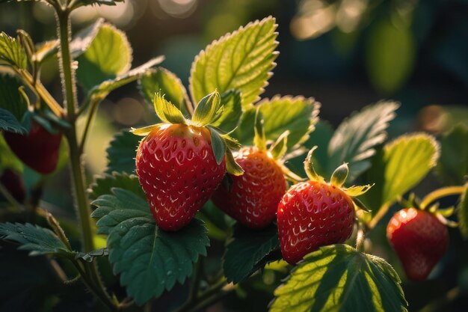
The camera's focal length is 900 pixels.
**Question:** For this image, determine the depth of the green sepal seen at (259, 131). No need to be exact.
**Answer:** In this image, the depth of the green sepal seen at (259, 131) is roughly 14 in.

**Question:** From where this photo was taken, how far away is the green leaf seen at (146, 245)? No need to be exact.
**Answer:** Looking through the camera, the green leaf seen at (146, 245) is about 12 in away.

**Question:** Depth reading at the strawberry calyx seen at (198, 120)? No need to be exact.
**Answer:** The range from the camera to the strawberry calyx seen at (198, 120) is 13 in.

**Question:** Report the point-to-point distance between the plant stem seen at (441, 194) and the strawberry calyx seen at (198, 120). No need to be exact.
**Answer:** The plant stem seen at (441, 194) and the strawberry calyx seen at (198, 120) are 5 in apart.

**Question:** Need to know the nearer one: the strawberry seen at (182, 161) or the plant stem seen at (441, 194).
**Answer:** In this photo, of the strawberry seen at (182, 161) and the plant stem seen at (441, 194), the one closer to the camera is the strawberry.

